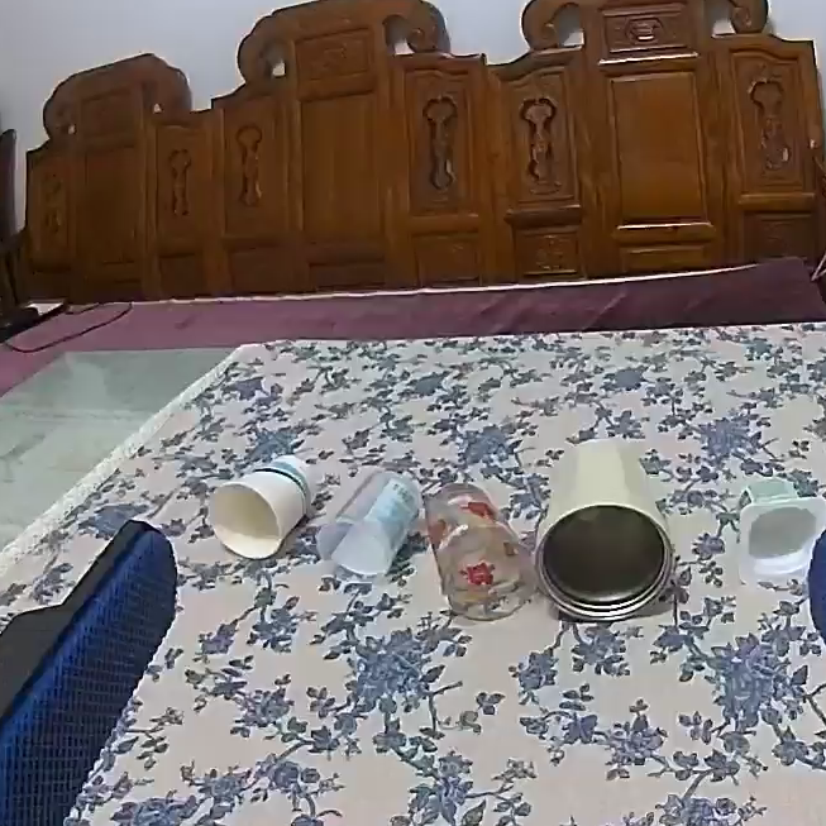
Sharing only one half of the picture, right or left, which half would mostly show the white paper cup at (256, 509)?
left
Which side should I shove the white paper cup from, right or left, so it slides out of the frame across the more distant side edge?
left
